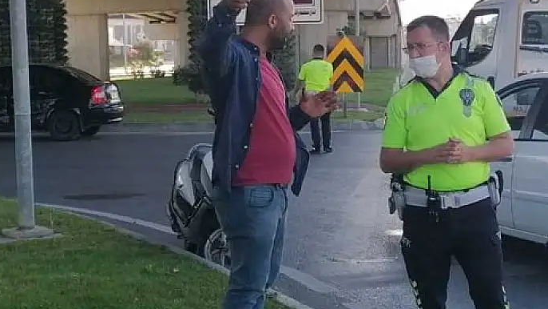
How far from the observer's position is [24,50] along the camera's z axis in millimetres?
8412

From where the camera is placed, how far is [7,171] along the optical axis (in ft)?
48.7

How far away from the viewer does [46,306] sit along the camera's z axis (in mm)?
5798

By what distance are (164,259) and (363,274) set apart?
1.60 meters

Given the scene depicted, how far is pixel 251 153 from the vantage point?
4426 mm

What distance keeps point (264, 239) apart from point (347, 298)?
280cm

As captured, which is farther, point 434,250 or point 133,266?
point 133,266

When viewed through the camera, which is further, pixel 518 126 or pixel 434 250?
pixel 518 126

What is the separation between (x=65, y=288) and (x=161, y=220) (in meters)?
4.05

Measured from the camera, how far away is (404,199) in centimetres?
458

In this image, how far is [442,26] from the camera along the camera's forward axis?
15.0 ft

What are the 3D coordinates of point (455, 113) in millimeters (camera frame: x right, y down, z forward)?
(840, -190, 4469)

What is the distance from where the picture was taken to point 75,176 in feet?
46.1

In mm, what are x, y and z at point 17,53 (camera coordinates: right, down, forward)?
(-2153, -853, 8369)

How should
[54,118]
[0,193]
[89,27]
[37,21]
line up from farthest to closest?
[89,27], [37,21], [54,118], [0,193]

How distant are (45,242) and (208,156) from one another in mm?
1723

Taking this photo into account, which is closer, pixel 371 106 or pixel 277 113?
pixel 277 113

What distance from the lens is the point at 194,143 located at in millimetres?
17972

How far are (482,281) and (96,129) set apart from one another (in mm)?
16604

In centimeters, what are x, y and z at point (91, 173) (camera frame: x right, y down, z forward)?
(-264, 27, 1435)

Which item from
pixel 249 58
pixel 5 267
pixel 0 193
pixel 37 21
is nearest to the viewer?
pixel 249 58

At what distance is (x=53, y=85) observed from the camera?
19.5 metres

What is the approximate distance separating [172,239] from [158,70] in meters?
55.2
